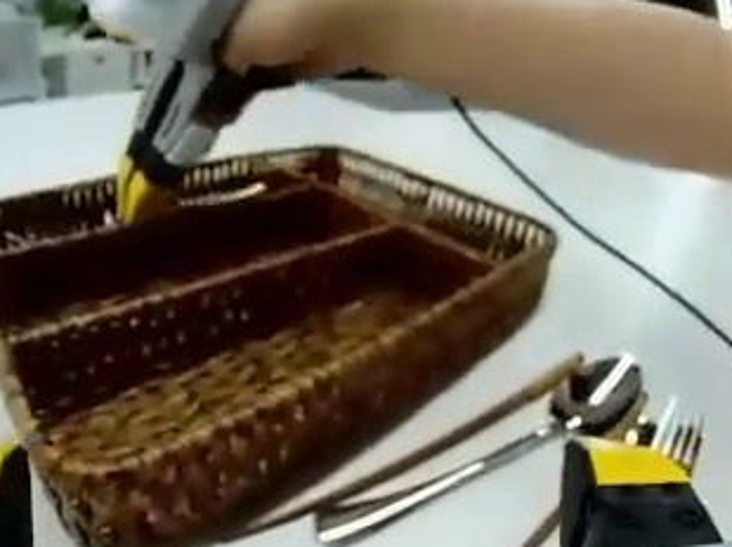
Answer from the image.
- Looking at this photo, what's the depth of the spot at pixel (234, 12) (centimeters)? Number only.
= 24.6
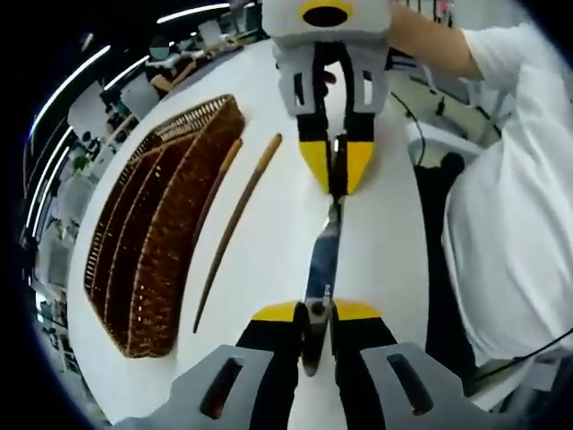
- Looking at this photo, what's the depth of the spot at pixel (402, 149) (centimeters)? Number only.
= 17.3
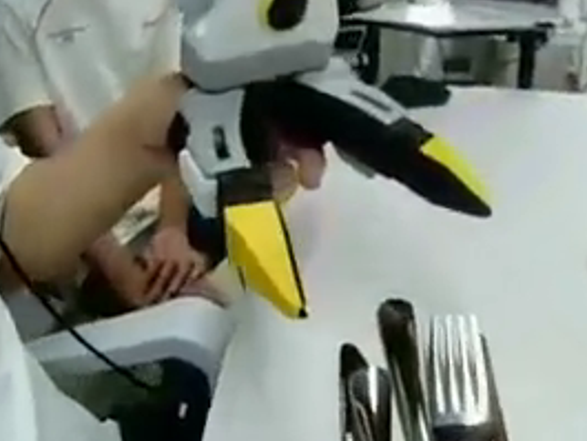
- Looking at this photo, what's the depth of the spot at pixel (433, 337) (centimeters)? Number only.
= 21.4
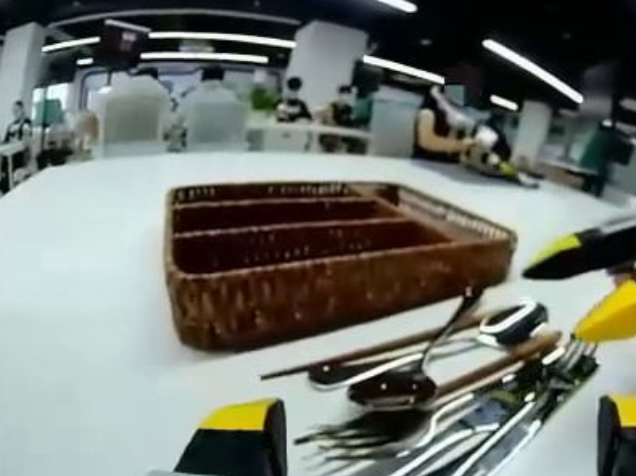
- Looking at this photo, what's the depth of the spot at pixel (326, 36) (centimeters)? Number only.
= 386.9
